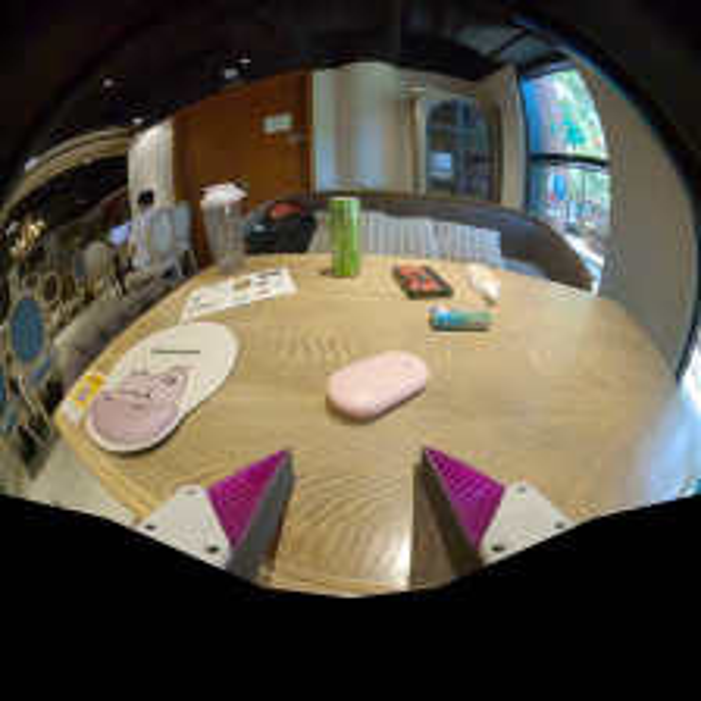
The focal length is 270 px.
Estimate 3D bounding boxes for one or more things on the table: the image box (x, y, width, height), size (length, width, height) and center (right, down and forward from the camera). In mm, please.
- pink computer mouse: [329, 350, 100, 66]; [98, 54, 21]; [28, 34, 259] mm

